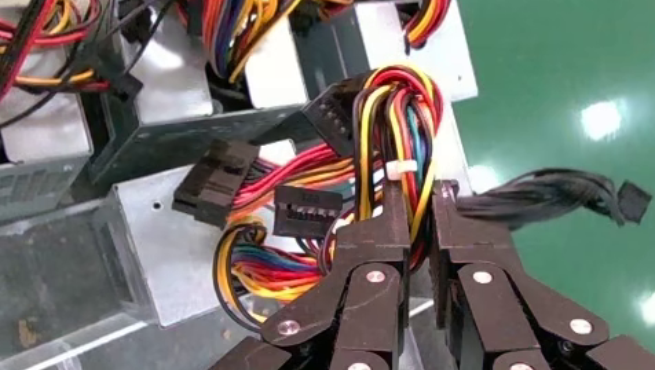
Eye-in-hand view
1. Between pixel (577, 354) and pixel (502, 348), what's the distance, in cm? Number only.
1.3
2. Camera-to-pixel (502, 348) range, in cm? Number only.
9.2
3. What's the distance to pixel (368, 271) from the camera position, in cm? Number only.
11.5
4. How far is pixel (577, 354) from me, looking through this camera, in cm? Number only.
9.3
5. How far is pixel (352, 367) to pixel (368, 271), in cm? Number only.
2.8
6. What's the range from the camera to pixel (352, 367), in cm? Number only.
8.9
